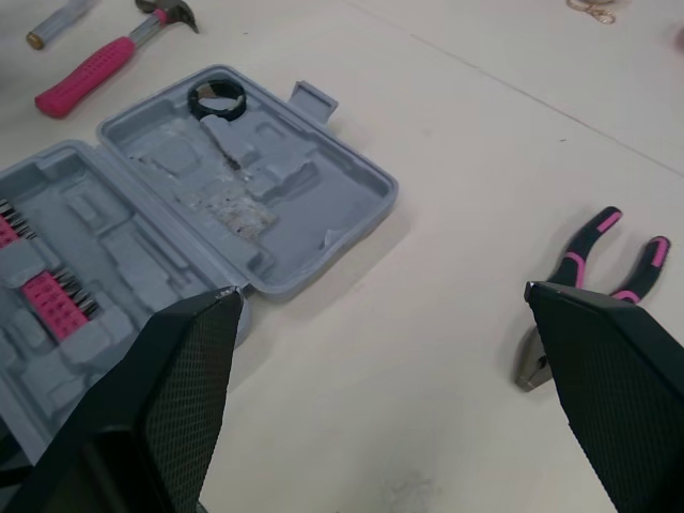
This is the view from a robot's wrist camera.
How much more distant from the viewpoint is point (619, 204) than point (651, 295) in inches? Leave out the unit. 1.7
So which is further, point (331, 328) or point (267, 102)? point (267, 102)
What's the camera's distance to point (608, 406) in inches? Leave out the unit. 2.9
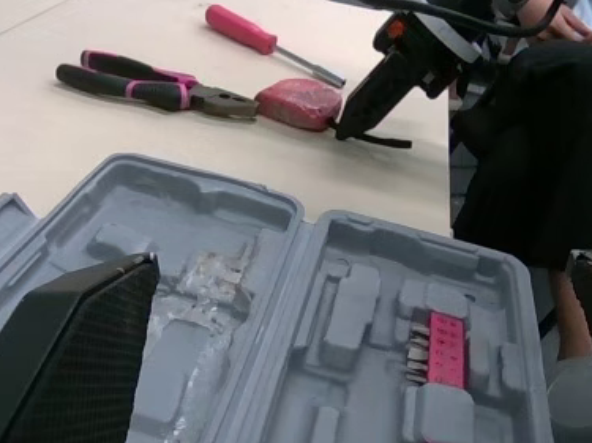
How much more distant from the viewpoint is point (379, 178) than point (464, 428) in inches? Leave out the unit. 7.7
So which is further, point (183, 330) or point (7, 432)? point (183, 330)
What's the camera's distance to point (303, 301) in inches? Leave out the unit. 11.5
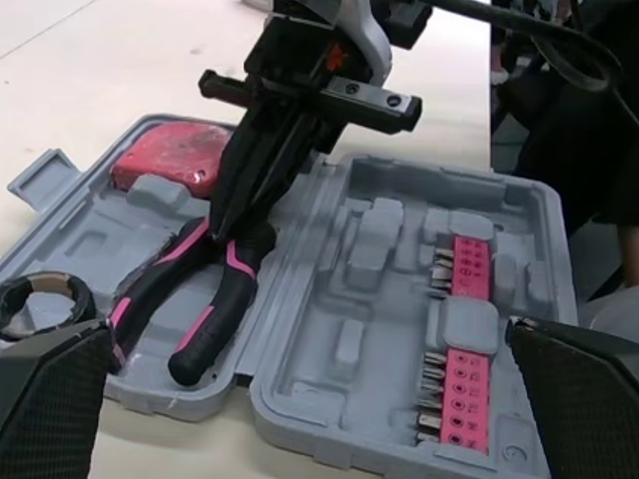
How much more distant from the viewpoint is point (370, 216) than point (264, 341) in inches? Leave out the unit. 2.7
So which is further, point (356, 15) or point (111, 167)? point (111, 167)
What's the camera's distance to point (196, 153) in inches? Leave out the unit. 13.3
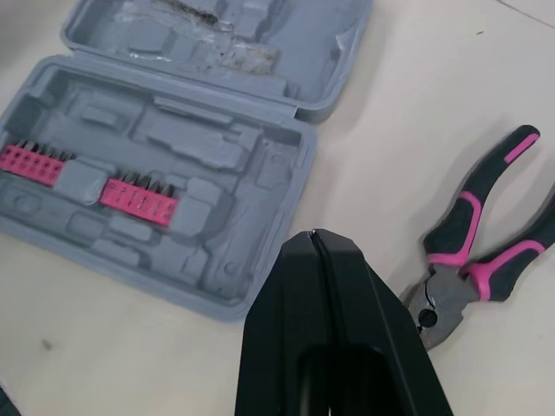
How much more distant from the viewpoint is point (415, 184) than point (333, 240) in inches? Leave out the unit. 4.9
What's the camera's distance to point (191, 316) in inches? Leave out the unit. 7.5
